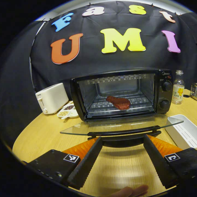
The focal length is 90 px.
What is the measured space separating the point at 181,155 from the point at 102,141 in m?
0.121

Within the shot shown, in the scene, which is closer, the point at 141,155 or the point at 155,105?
the point at 141,155

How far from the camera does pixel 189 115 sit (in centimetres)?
20.0

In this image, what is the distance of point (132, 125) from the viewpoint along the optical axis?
27.1 centimetres

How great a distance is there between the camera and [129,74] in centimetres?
22.8

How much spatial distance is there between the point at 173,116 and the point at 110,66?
0.536 m

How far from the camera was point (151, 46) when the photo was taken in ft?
1.550

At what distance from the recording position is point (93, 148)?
0.102 metres

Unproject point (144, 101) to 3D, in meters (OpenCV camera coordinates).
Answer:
(0.184, 0.012, 0.313)

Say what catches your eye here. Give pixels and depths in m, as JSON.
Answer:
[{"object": "empty white tray", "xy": [186, 131], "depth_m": 0.144}, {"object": "bottle", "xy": [178, 88], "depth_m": 0.264}, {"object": "black electric oven", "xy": [124, 92], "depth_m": 0.455}, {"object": "white toaster", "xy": [52, 98], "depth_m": 0.464}]

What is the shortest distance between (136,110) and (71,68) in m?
0.575

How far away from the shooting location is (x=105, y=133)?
144mm

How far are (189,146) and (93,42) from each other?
813 mm

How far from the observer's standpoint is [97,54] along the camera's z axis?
22.77 inches

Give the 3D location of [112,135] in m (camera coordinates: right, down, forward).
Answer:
(0.021, 0.073, 0.141)

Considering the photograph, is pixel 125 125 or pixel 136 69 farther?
pixel 125 125

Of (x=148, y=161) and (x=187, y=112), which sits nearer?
(x=148, y=161)

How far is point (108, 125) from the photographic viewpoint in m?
0.305
